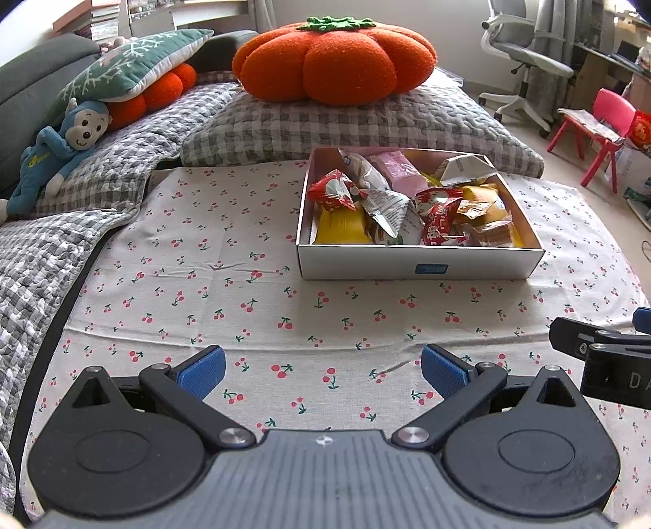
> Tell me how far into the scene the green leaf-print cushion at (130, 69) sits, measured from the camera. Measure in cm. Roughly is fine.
~42 centimeters
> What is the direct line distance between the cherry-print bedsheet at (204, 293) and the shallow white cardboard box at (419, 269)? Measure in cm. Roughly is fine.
~22 centimeters
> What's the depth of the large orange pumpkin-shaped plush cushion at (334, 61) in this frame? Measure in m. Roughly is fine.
~0.35 meters
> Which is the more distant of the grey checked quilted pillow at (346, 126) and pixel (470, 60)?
pixel (470, 60)
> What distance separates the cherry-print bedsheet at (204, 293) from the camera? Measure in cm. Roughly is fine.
~30 centimeters
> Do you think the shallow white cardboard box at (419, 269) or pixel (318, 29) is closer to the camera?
the shallow white cardboard box at (419, 269)
